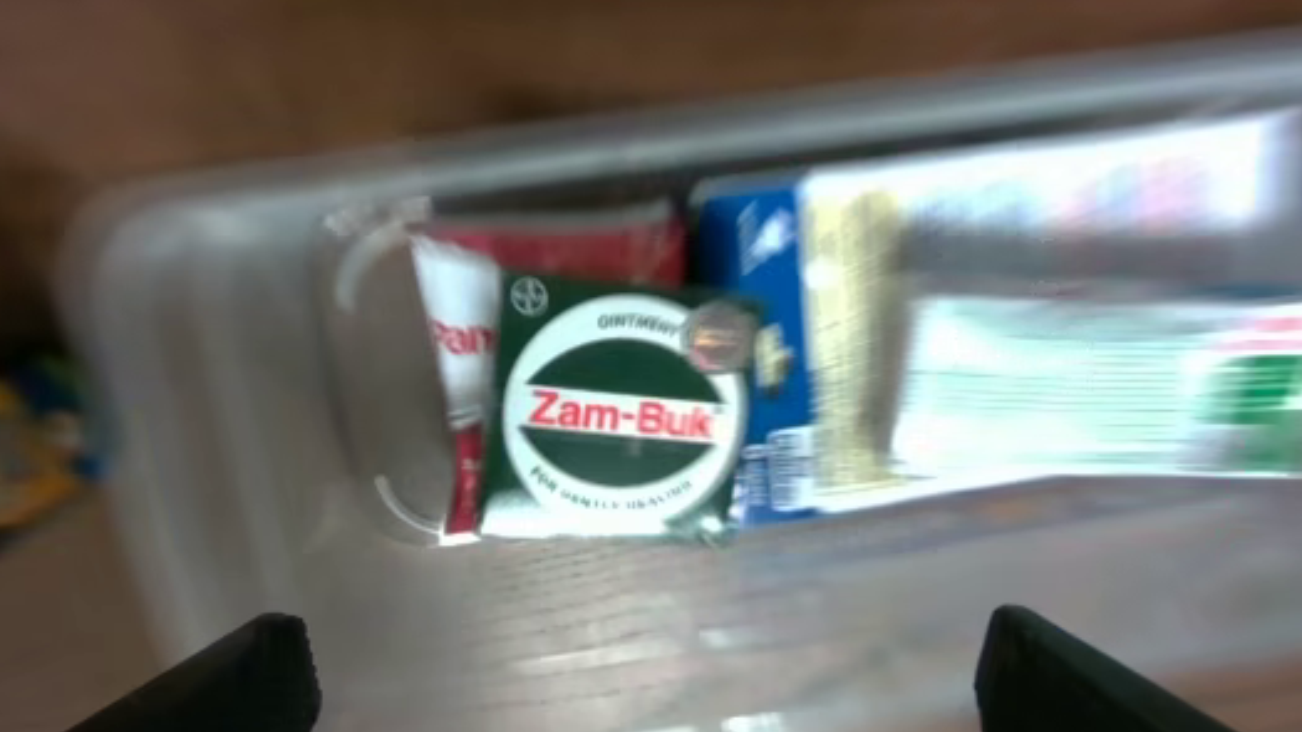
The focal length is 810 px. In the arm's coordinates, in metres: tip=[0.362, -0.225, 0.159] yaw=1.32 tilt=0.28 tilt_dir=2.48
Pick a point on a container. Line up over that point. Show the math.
Container: at (546, 671)
Where the gripper would land: (576, 431)
Error right in the image ≈ -0.007 m
Error up in the image ≈ -0.107 m
Image right, in the arm's axes = (cos(yaw), sin(yaw)) = (cos(1.32), sin(1.32)) = (0.248, 0.969)
Image up, in the arm's axes = (-sin(yaw), cos(yaw)) = (-0.969, 0.248)
Move = error right × image right + error up × image up = -0.007 × (0.248, 0.969) + (-0.107) × (-0.969, 0.248) = (0.102, -0.033) m
Target = tip + move = (0.362, -0.225) + (0.102, -0.033) = (0.464, -0.258) m
Length of the move = √(0.102² + (-0.033)²) = 0.107 m
Lined up before the move (within 0.02 m)? 0.107 ≥ 0.02, so no
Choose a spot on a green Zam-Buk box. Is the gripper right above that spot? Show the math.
Green Zam-Buk box: at (623, 363)
Where the gripper would land: (576, 431)
Error right in the image ≈ 0.010 m
Error up in the image ≈ 0.016 m
Image right, in the arm's axes = (cos(yaw), sin(yaw)) = (cos(1.32), sin(1.32)) = (0.248, 0.969)
Image up, in the arm's axes = (-sin(yaw), cos(yaw)) = (-0.969, 0.248)
Move = error right × image right + error up × image up = 0.010 × (0.248, 0.969) + 0.016 × (-0.969, 0.248) = (-0.013, 0.014) m
Target = tip + move = (0.362, -0.225) + (-0.013, 0.014) = (0.349, -0.211) m
Length of the move = √((-0.013)² + 0.014²) = 0.019 m
Lined up (within 0.02 m)? 0.019 < 0.02, so yes
